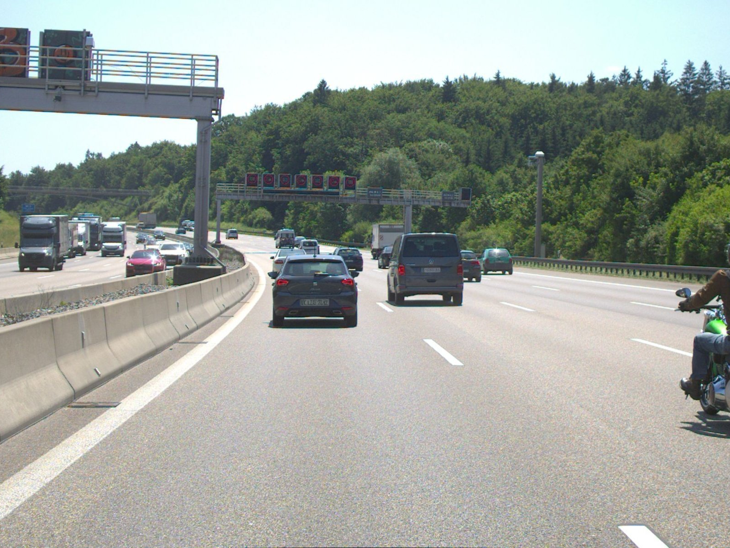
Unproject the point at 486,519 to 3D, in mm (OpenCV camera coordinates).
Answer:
(694, 1394, 8979)

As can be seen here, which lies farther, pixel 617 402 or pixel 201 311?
pixel 201 311

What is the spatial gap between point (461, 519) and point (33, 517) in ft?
8.00

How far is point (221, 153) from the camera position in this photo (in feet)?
156

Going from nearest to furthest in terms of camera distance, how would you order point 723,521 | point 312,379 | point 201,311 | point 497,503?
point 723,521, point 497,503, point 312,379, point 201,311

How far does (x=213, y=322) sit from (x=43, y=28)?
70.2 ft

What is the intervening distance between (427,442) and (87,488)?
330cm

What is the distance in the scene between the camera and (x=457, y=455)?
11529 millimetres

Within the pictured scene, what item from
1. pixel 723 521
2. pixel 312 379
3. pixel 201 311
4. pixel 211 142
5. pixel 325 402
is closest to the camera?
pixel 723 521

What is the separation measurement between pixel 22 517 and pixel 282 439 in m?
3.87

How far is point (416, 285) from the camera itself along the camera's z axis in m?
40.8

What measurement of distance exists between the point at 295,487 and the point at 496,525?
1820 mm

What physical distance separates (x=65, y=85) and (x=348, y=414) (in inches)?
1368

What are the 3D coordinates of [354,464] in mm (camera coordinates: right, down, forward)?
(-72, 1347, 11133)

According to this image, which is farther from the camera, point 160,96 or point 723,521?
point 160,96

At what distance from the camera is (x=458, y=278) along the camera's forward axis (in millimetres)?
41112

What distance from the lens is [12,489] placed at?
9.94m

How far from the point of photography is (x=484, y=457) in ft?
37.9

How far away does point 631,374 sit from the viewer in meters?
19.0

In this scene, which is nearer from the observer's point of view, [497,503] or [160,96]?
[497,503]

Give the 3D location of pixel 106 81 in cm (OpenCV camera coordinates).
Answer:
(-783, -579, 4728)

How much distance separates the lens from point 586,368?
2002cm

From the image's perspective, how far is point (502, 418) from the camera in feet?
46.4
